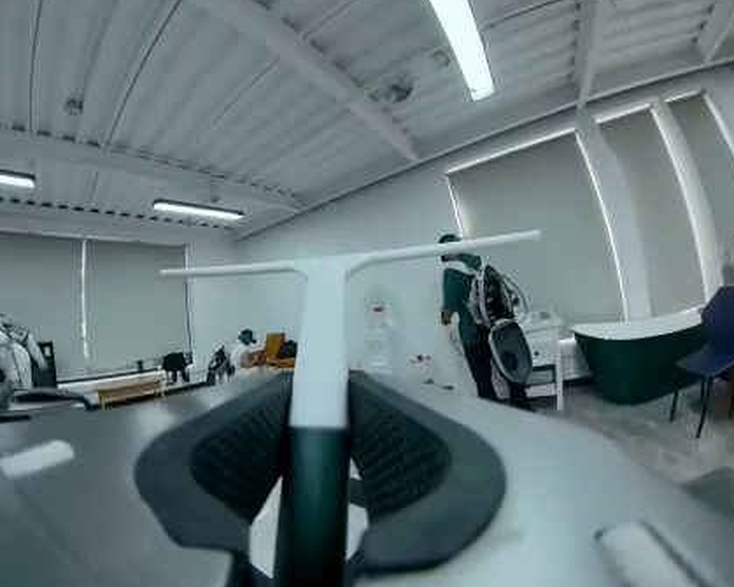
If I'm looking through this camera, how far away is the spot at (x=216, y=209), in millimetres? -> 2828mm
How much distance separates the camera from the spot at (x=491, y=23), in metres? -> 1.057m
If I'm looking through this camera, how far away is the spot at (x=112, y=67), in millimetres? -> 809mm
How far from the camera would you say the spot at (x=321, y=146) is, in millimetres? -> 2521mm
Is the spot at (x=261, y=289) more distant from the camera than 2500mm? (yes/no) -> Yes
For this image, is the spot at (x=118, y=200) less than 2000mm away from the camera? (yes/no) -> No
